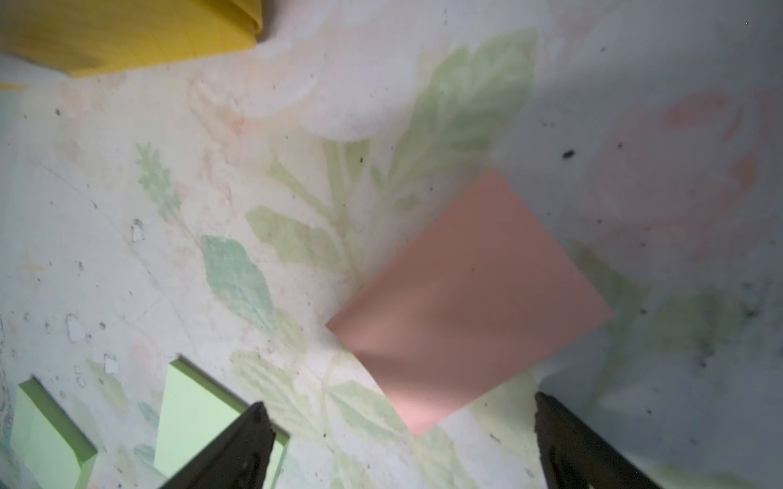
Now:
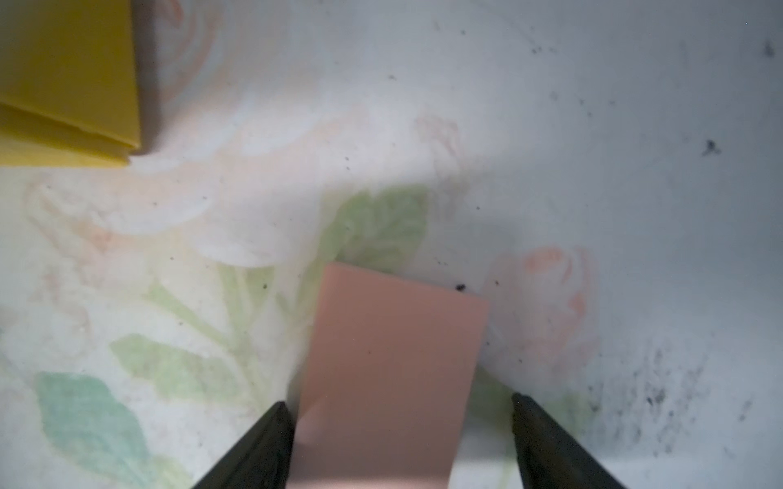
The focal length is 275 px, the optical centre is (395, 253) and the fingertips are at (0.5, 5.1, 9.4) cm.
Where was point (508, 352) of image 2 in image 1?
[627, 233]
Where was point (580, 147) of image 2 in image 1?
out of view
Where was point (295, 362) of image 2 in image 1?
[386, 235]
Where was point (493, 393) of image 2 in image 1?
[600, 282]
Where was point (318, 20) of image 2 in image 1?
out of view
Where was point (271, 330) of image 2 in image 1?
[366, 203]
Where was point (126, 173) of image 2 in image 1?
[252, 60]
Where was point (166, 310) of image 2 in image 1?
[283, 185]
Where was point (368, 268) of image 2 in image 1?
[461, 137]
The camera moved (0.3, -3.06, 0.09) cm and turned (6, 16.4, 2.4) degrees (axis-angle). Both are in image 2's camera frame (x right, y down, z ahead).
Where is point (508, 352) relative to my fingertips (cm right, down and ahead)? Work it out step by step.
Match in image 1: (627, 233)
Lens distortion: small
Without the rotation = (627, 233) rotated by (-6, -16.4, -2.4) degrees = (515, 256)
Parallax in y = 256 - 352 = -96 px
Pixels from centre = 256 - 253 = 3 px
Depth = (focal length · move down - pixels from centre · move ahead) / parallax = (275 · (-3.06) - 3 · 0.09) / (-96) = (-841.5 - 0.27) / (-96) = -841.77 / (-96) = 8.8 cm
Right of the camera ≈ 3.6 cm
Down from the camera ≈ 2.9 cm
From the fingertips = (right, down, depth) - fingertips = (3.6, 2.9, 8.8) - (0.5, 5.1, 9.4) = (3.1, -2.2, -0.6) cm
Between the fingers? no
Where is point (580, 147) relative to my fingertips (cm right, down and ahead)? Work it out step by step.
Match in image 1: out of view, so can't triangulate
Estimated depth ≈ 8.9 cm
Right of the camera ≈ 6.0 cm
Down from the camera ≈ -3.2 cm
From the fingertips = (right, down, depth) - fingertips = (6.0, -3.2, 8.9) - (0.5, 5.1, 9.4) = (5.5, -8.3, -0.5) cm
Between the fingers? no
